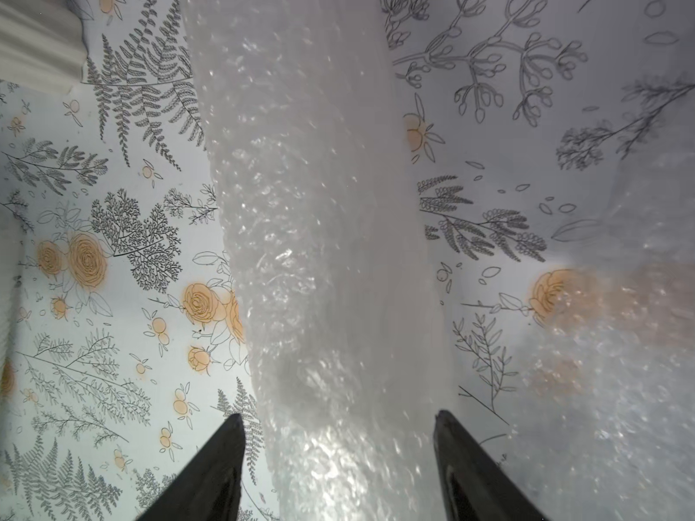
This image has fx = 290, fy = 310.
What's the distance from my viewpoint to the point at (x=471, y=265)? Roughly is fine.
Approx. 154 mm

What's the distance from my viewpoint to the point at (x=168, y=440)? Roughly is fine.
Approx. 227 mm

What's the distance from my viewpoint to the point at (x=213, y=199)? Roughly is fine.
Approx. 187 mm

